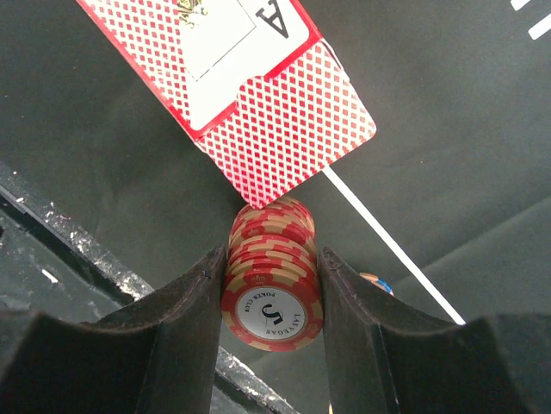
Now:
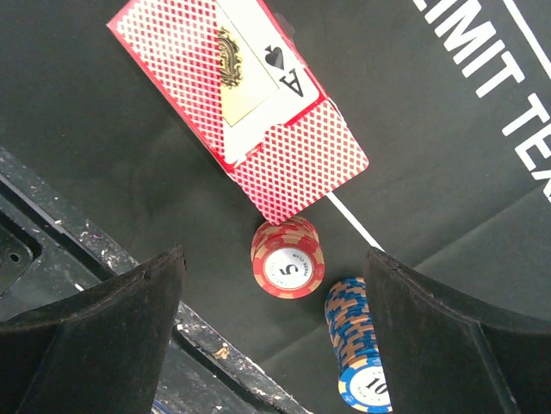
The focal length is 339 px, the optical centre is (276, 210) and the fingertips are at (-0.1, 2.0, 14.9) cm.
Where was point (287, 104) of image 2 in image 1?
[267, 49]
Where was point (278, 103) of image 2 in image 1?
[255, 48]
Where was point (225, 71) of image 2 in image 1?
[183, 3]
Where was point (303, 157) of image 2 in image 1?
[290, 121]
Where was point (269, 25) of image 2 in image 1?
out of view
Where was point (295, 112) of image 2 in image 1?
[278, 60]
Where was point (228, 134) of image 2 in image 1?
[193, 90]
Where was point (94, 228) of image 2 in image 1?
[59, 207]
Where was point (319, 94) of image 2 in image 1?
[310, 34]
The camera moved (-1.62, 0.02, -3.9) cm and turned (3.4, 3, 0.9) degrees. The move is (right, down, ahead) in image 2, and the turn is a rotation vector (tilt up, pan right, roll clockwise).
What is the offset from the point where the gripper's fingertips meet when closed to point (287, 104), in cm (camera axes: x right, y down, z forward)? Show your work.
Match in image 1: (267, 49)
Lens distortion: small
With the camera's turn undone = (267, 49) rotated by (-3.4, -3, -0.9) degrees = (247, 73)
Disparity in x = 247 - 287 = -40 px
Pixels from centre = 247 - 276 = -29 px
Depth = (focal length * move right - pixels from centre * move ahead) / disparity = (339 * (-1.62) - (-29) * (-3.9)) / (-40) = (-549.18 - 113.1) / (-40) = -662.28 / (-40) = 16.6 cm
Right of the camera = (x - centre x) * depth / focal length = (287 - 276) * 16.6 / 339 = 0.5 cm
Down from the camera = (y - centre y) * depth / focal length = (104 - 210) * 16.6 / 339 = -5.2 cm
From the fingertips = (right, down, depth) - fingertips = (0.5, -5.2, 16.6) - (-0.1, 2.0, 14.9) = (0.6, -7.2, 1.7) cm
If I closed now, would that point be between the fingertips? no
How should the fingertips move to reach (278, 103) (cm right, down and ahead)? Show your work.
Match in image 1: (255, 48)
Lens distortion: small
With the camera's turn undone = (255, 48) rotated by (-3.4, -3, -0.9) degrees = (236, 72)
Disparity in x = 236 - 278 = -42 px
Pixels from centre = 236 - 276 = -40 px
Depth = (focal length * move right - pixels from centre * move ahead) / disparity = (339 * (-1.62) - (-40) * (-3.9)) / (-42) = (-549.18 - 156) / (-42) = -705.18 / (-42) = 16.8 cm
Right of the camera = (x - centre x) * depth / focal length = (278 - 276) * 16.8 / 339 = 0.1 cm
Down from the camera = (y - centre y) * depth / focal length = (103 - 210) * 16.8 / 339 = -5.3 cm
From the fingertips = (right, down, depth) - fingertips = (0.1, -5.3, 16.8) - (-0.1, 2.0, 14.9) = (0.2, -7.3, 1.9) cm
If I closed now, would that point be between the fingertips? no
